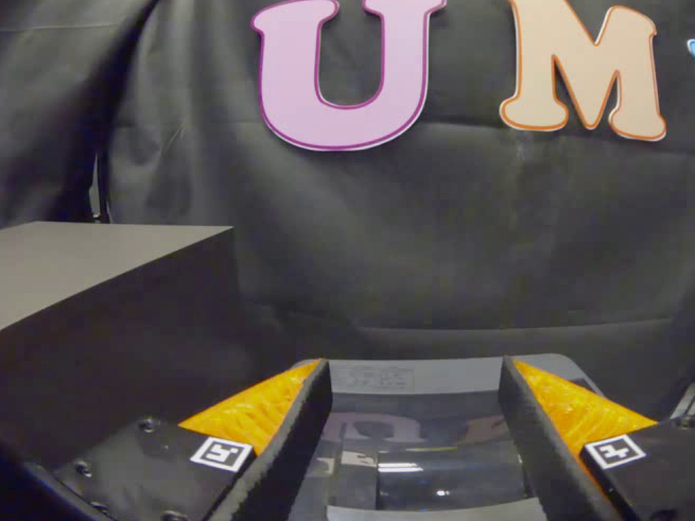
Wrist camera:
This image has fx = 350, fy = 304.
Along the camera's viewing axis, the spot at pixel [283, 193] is 0.466 m out.
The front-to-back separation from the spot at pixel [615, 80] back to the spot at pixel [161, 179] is 0.169 m.
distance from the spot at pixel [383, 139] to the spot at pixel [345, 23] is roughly 0.203 m
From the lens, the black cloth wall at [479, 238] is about 0.439 m away.
